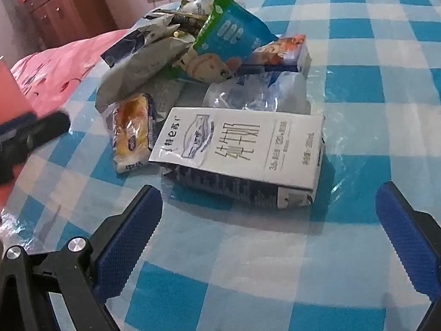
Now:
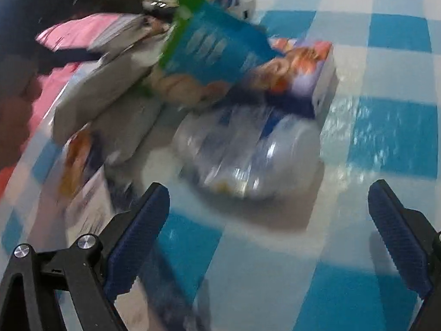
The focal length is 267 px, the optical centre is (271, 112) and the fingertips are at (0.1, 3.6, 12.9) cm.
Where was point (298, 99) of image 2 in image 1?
[288, 66]
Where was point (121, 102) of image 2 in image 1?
[154, 81]
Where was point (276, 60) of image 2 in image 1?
[270, 45]
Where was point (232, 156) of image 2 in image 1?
[250, 100]
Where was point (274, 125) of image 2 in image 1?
[277, 77]
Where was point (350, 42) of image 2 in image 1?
[316, 37]
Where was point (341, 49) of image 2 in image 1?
[310, 41]
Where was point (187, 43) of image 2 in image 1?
[218, 30]
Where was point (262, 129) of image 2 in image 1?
[269, 81]
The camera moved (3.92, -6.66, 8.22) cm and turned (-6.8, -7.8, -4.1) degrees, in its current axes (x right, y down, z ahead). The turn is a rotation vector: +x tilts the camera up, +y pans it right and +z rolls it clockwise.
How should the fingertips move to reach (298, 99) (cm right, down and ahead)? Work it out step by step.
In image 1: (288, 66)
Lens distortion: small
Corrected for the turn = (288, 66) rotated by (6.8, 7.8, 4.1) degrees = (331, 34)
Disparity in y = 34 - 99 = -65 px
Pixels from centre = 34 - 112 = -78 px
Depth = (focal length · move down - pixels from centre · move ahead) / disparity = (267 · (-6.66) - (-78) · 8.22) / (-65) = (-1778.22 - (-641.16)) / (-65) = -1137.06 / (-65) = 17.5 cm
Right of the camera = (x - centre x) · depth / focal length = (298 - 271) · 17.5 / 267 = 1.8 cm
Down from the camera = (y - centre y) · depth / focal length = (99 - 112) · 17.5 / 267 = -0.9 cm
Offset = (right, down, depth) - fingertips = (1.8, -0.9, 17.5) - (0.1, 3.6, 12.9) = (1.7, -4.5, 4.6) cm
Between the fingers? no
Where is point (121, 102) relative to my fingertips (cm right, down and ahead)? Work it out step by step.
In image 1: (154, 81)
Lens distortion: too large to triangulate
Depth ≈ 20.6 cm
Right of the camera ≈ -13.1 cm
Down from the camera ≈ -0.9 cm
Offset = (right, down, depth) - fingertips = (-13.1, -0.9, 20.6) - (0.1, 3.6, 12.9) = (-13.2, -4.5, 7.7) cm
Between the fingers? no
